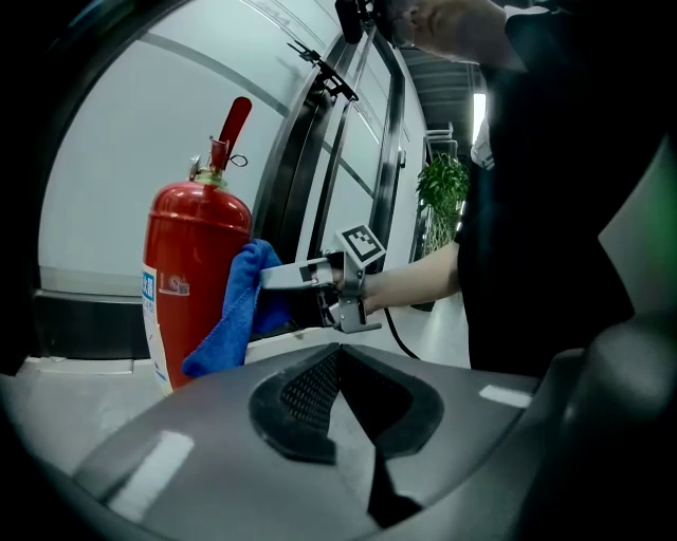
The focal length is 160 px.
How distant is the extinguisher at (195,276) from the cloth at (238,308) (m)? 0.054 meters
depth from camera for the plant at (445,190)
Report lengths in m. 1.429 meters
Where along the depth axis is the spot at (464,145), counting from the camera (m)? 2.241 meters
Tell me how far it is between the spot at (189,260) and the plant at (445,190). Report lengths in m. 2.024 meters
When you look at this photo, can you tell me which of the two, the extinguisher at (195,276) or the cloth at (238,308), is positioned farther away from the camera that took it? The cloth
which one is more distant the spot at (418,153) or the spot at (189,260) The spot at (418,153)
